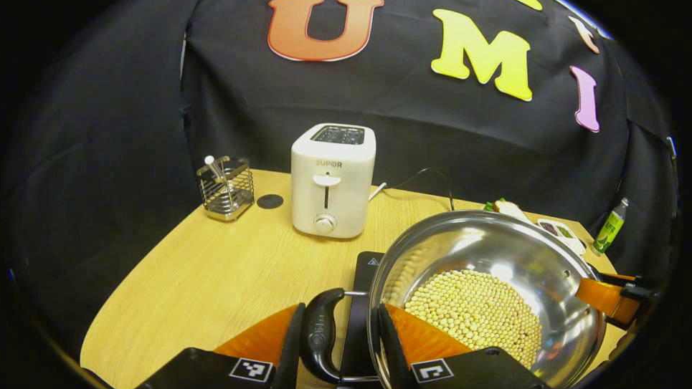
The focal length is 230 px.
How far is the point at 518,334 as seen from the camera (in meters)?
0.134

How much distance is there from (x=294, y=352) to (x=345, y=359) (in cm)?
10.3

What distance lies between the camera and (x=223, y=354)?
0.194 feet

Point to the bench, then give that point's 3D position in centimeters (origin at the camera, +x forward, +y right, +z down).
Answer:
(208,284), at (23.6, -18.0, 12.9)

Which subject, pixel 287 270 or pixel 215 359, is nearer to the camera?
pixel 215 359

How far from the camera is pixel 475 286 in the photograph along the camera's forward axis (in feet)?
0.640

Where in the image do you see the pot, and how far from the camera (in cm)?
(487,291), 18.8 cm

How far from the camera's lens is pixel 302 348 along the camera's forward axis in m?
0.090

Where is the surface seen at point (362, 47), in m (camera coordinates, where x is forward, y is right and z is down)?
(0.477, 0.040, -0.434)

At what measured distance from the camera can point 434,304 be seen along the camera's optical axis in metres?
0.175

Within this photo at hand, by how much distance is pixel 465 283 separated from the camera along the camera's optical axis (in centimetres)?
19.9

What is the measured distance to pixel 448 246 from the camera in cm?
21.7

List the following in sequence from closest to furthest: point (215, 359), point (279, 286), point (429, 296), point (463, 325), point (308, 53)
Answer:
point (215, 359) < point (463, 325) < point (429, 296) < point (279, 286) < point (308, 53)

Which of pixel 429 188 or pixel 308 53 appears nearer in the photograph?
pixel 308 53

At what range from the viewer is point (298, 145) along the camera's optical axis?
311 millimetres

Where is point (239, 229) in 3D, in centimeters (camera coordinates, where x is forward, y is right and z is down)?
(35.1, -17.8, 6.4)

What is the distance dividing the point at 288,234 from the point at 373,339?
11.06 inches

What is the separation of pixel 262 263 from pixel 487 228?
293 mm

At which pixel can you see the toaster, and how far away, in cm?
(330,180), 30.0 cm

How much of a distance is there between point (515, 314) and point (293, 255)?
302mm
